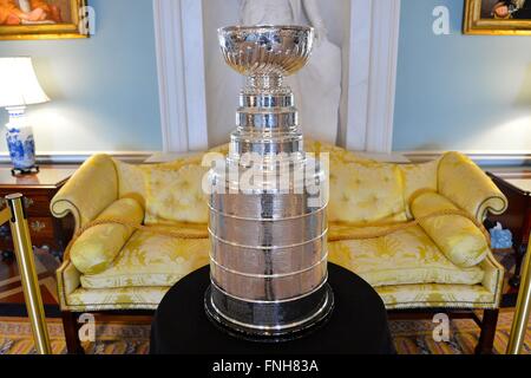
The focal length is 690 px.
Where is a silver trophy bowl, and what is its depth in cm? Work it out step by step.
Location: (267, 215)
Endpoints: (267, 26), (269, 340)
Size in the image = √((269 − 267)² + (340 − 26)²) = 314 px
Physical size ≈ 93.5 cm
Distance = focal length × physical size ÷ size in the image = 690 × 93.5 ÷ 314 = 205.5 cm
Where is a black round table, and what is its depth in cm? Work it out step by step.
Location: (327, 339)
Endpoints: (152, 325), (386, 323)
Size in the image = √((386 − 152)² + (325 − 323)²) = 234 px
Physical size ≈ 72.0 cm
Distance = focal length × physical size ÷ size in the image = 690 × 72.0 ÷ 234 = 212.3 cm
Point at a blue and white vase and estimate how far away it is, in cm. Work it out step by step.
Location: (21, 147)
Endpoints: (17, 125), (26, 170)
Size in the image = √((26 − 17)² + (170 − 125)²) = 46 px
Physical size ≈ 24.3 cm
Distance = focal length × physical size ÷ size in the image = 690 × 24.3 ÷ 46 = 364.5 cm
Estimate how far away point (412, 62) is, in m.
3.783
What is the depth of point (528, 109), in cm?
390.2
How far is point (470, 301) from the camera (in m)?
2.998
